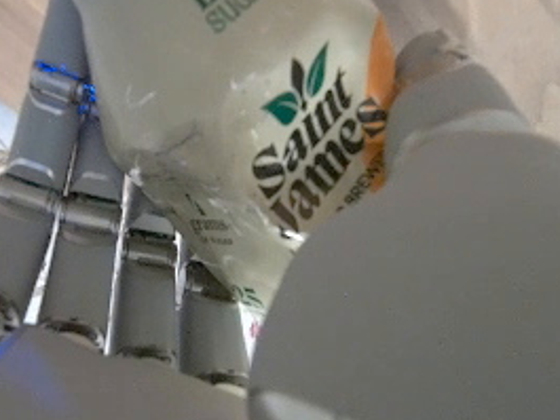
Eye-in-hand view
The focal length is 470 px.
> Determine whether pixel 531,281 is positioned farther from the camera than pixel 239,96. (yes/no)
No
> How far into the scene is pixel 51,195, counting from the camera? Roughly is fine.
Roughly 97 millimetres
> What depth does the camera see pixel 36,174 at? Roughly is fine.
Roughly 96 millimetres
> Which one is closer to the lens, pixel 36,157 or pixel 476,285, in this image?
Pixel 476,285
